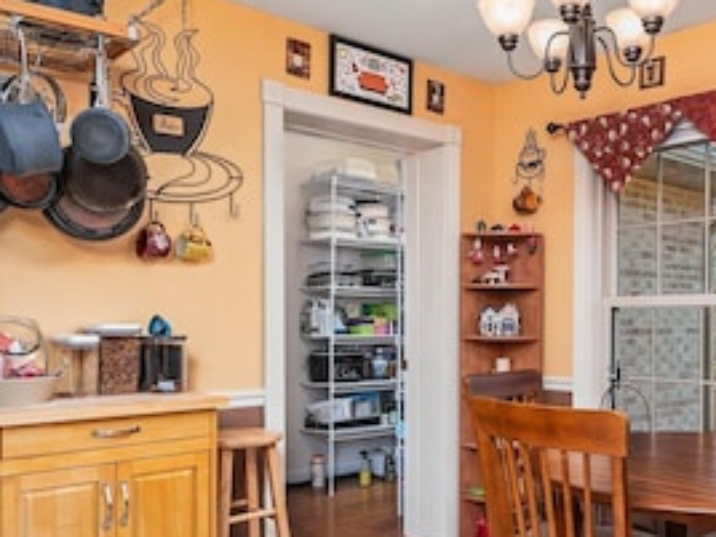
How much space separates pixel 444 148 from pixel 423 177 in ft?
0.66

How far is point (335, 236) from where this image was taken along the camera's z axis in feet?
17.4

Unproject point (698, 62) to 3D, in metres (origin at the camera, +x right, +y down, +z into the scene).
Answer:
(1.54, -0.93, 3.24)

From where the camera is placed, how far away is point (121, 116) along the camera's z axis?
9.53 feet

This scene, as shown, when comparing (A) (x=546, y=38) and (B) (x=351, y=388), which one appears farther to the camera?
(B) (x=351, y=388)

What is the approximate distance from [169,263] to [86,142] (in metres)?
0.62

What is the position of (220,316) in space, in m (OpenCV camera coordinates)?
(-0.53, 0.21, 3.34)

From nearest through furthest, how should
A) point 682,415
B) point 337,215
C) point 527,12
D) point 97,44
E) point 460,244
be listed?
1. point 527,12
2. point 97,44
3. point 682,415
4. point 460,244
5. point 337,215

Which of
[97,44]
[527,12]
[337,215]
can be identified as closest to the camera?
[527,12]

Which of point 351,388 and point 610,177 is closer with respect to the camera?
point 610,177

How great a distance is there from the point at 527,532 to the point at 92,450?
1426 millimetres

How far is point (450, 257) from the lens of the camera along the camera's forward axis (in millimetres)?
4027

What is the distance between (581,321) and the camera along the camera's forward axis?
12.0ft

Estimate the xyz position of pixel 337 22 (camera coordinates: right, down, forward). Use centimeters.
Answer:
(-6, -109, 355)

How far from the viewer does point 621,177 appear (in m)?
3.45

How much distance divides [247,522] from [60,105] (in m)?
1.75

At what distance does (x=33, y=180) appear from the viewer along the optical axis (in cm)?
280

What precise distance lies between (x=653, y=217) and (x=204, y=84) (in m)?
2.10

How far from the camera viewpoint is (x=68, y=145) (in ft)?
9.61

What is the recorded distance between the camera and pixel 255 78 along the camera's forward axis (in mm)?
3460

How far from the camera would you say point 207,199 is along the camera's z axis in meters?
3.33

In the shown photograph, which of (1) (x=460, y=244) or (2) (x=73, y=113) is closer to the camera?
(2) (x=73, y=113)

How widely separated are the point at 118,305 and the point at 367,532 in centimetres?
201
